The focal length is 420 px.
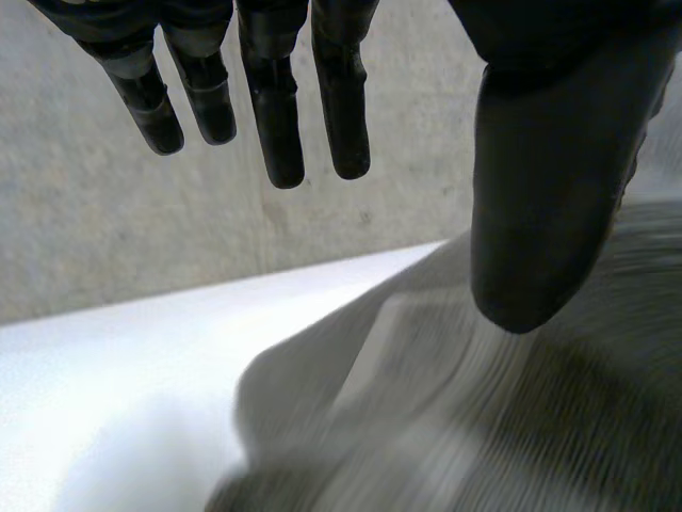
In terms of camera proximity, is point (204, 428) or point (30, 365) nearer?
point (204, 428)

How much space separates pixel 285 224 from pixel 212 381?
37.8 centimetres

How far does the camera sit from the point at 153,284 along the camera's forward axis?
65.2cm

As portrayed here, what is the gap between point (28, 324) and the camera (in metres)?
0.568

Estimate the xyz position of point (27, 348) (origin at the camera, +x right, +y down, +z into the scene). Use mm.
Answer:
(-372, 105, 490)

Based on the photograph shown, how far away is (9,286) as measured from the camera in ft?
1.860

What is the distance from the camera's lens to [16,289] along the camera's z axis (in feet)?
1.876

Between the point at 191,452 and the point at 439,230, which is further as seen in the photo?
the point at 439,230

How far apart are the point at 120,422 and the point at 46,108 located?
44.5cm

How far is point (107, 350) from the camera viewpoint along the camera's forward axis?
0.470 meters

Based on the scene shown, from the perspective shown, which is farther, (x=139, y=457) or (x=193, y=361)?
(x=193, y=361)

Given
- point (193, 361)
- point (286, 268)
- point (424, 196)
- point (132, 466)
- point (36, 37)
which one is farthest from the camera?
point (424, 196)

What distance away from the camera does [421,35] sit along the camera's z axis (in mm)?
799

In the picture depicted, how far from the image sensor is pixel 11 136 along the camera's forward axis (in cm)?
54.1

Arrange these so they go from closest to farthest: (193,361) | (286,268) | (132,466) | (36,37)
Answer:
1. (132,466)
2. (193,361)
3. (36,37)
4. (286,268)

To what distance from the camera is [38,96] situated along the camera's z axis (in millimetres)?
547

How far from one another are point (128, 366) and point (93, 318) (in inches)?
7.23

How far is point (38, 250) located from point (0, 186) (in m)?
0.093

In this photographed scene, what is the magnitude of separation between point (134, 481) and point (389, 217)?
0.638 meters

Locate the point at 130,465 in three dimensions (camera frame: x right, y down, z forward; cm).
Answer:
(-16.0, 15.6, 31.4)

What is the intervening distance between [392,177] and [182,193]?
393 mm

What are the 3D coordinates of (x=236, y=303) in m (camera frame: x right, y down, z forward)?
(-0.151, 0.062, 0.595)

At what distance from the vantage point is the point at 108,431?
0.346 m
